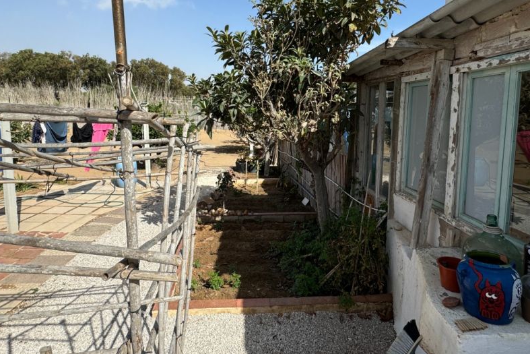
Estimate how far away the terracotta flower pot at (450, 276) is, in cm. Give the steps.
Edge pixels: (449, 256), (449, 291)
Actual size ≈ 28.3 cm
Size in the image = 291 - 256 = 35 px
Focal length ≈ 330 px
Depth = focal length * actual size / size in the image = 330 * 28.3 / 35 = 266.8 cm
